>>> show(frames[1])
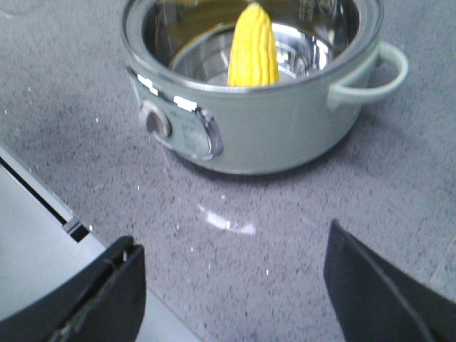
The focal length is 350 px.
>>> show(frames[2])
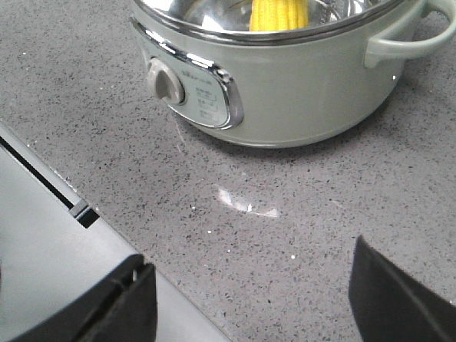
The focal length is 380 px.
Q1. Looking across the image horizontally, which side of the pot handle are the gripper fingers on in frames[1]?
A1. left

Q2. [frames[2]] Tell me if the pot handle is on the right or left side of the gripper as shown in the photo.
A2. right

